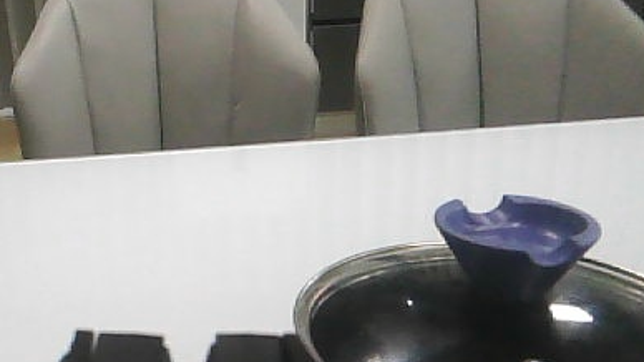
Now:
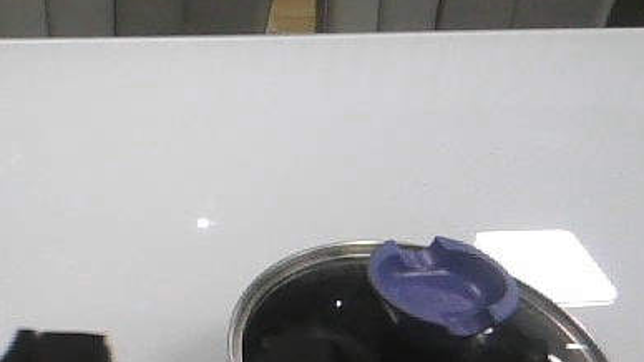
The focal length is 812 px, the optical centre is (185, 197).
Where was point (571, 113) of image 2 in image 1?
[632, 180]
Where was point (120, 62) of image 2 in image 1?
[168, 167]
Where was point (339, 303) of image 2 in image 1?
[410, 302]
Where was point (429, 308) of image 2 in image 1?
[505, 247]
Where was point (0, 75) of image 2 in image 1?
[53, 184]
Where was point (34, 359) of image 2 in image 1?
on the gripper
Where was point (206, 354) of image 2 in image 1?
out of view
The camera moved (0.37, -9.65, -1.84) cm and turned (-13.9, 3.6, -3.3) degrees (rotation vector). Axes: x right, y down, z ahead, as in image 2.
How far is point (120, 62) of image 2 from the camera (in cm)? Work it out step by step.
Same point in image 1: (168, 167)
Lens distortion: small
Corrected for the turn = (168, 167) rotated by (13.9, -3.6, 3.3) degrees = (123, -39)
Disparity in y = -39 - 62 = -101 px
Pixels from centre = -39 - 197 = -236 px
Depth = (focal length × move down - pixels from centre × move ahead) / disparity = (812 × (-9.65) - (-236) × (-1.84)) / (-101) = (-7835.8 - 434.24) / (-101) = -8270.04 / (-101) = 81.9 cm
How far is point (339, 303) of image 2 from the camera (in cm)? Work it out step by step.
Same point in image 1: (410, 302)
Lens distortion: small
Corrected for the turn = (410, 302) rotated by (13.9, -3.6, 3.3) degrees = (354, 115)
Disparity in y = 115 - 303 = -188 px
Pixels from centre = 115 - 197 = -82 px
Depth = (focal length × move down - pixels from centre × move ahead) / disparity = (812 × (-9.65) - (-82) × (-1.84)) / (-188) = (-7835.8 - 150.88) / (-188) = -7986.68 / (-188) = 42.5 cm
